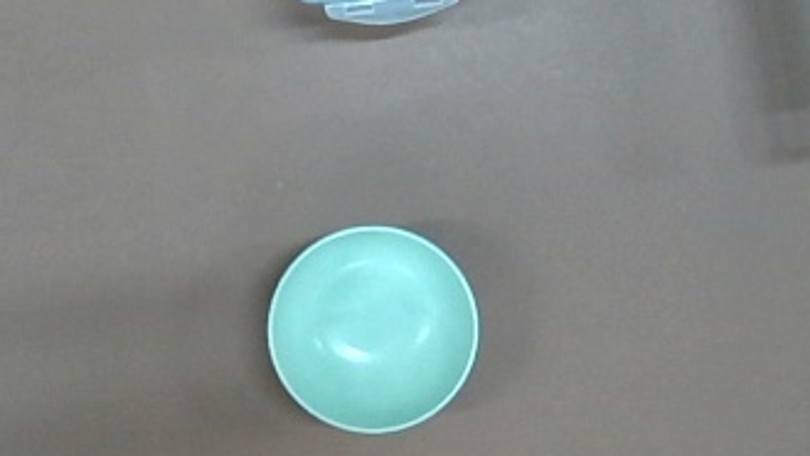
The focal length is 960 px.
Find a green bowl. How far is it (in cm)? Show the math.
Position in the image: (372, 311)
Edge pixels: (269, 330), (478, 330)
Size in pixels = 478 − 269 = 209 px
Real size ≈ 13.8 cm
Depth = focal length × real size ÷ size in pixels = 960 × 13.8 ÷ 209 = 63.4 cm
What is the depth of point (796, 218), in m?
0.643
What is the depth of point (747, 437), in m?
0.661
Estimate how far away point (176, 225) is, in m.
0.653
